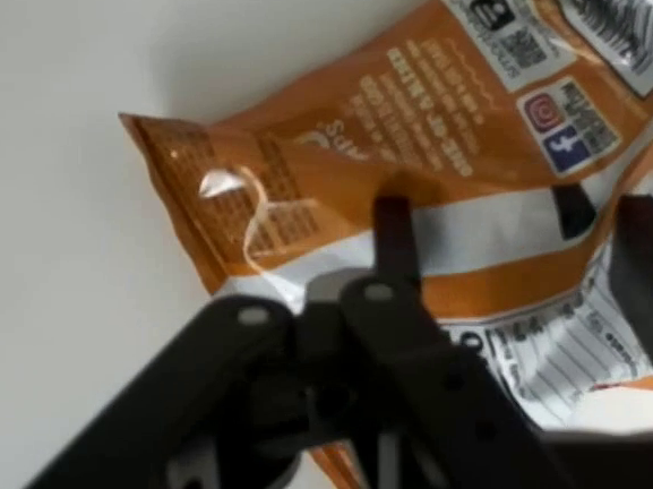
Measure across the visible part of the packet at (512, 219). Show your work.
Real span ≈ 9.2 cm
Edge pixels: (402, 18), (605, 388)
Span in the image = sqrt((605 - 402)^2 + (388 - 18)^2) = 422 px
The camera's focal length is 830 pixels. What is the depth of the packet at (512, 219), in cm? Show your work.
Depth = focal length * real span / span in the image = 830 * 9.2 / 422 = 18.1 cm
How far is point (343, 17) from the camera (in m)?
0.20
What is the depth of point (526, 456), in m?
0.08
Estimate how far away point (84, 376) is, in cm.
18.6
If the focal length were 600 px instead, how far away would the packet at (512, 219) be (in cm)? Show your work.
Depth = focal length * real span / span in the image = 600 * 9.2 / 422 = 13.1 cm
